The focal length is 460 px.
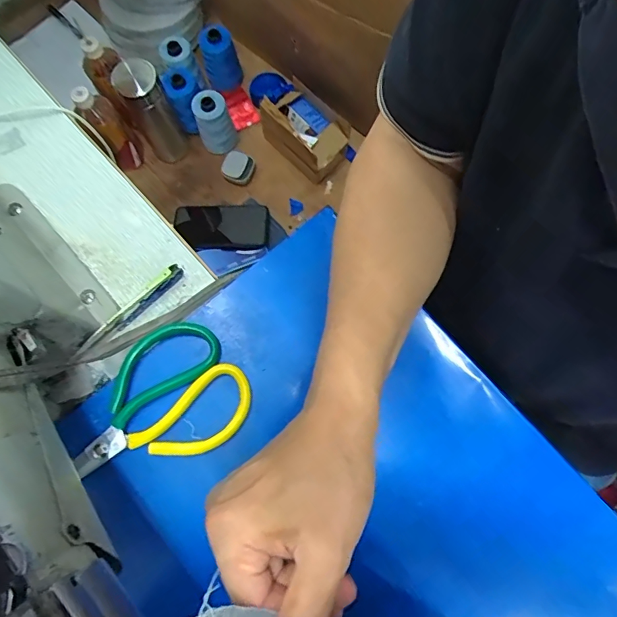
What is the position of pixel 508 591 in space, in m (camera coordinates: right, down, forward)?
(0.161, 0.227, 0.371)

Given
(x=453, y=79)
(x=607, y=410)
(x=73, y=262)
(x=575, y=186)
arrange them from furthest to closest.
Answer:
(x=73, y=262), (x=607, y=410), (x=453, y=79), (x=575, y=186)

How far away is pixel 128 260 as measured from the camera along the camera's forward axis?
17.13 inches

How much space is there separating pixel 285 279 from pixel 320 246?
43mm

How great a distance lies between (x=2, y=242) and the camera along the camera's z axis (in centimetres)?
35.1

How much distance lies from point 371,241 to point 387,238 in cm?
1.3

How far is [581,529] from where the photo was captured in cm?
39.1

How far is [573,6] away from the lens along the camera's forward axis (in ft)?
0.626

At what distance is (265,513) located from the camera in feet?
0.729

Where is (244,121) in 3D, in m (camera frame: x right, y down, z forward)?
(-0.123, -0.361, 0.893)

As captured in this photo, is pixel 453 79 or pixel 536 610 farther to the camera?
pixel 536 610

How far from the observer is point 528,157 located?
248mm

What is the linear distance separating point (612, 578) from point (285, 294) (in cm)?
35.8

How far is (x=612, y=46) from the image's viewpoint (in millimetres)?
175

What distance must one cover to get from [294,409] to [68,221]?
0.283 metres

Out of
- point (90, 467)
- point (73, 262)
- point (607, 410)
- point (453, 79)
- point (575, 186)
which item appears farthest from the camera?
point (73, 262)

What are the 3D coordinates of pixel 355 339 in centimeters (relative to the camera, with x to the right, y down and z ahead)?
(2.8, 1.8, 27.0)

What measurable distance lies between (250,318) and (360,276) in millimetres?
139

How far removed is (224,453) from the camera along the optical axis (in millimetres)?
375

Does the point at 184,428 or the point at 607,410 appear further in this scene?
the point at 184,428

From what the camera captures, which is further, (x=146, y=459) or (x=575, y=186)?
(x=146, y=459)

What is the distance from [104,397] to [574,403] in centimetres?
36.7

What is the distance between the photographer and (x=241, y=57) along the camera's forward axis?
84.0 centimetres
